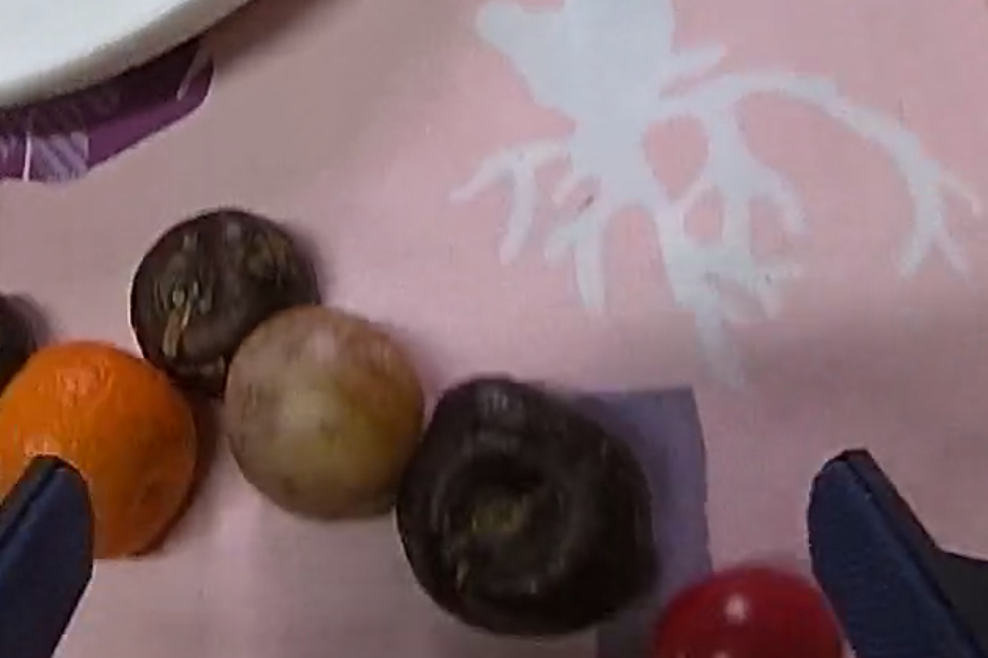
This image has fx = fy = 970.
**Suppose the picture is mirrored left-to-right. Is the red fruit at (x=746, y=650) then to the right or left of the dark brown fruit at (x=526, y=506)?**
Left

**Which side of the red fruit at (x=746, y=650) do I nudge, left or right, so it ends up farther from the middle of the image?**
Left

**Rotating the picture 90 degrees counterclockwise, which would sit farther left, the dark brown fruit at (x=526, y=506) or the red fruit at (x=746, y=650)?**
The dark brown fruit

